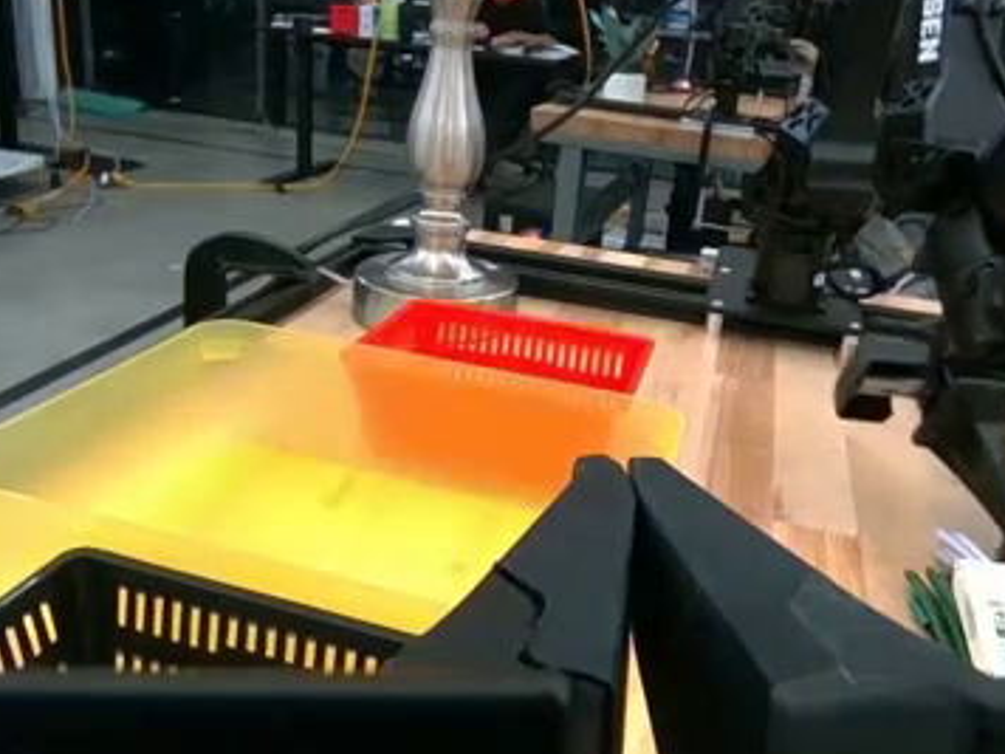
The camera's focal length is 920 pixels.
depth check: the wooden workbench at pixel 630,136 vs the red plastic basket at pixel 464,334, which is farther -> The wooden workbench.
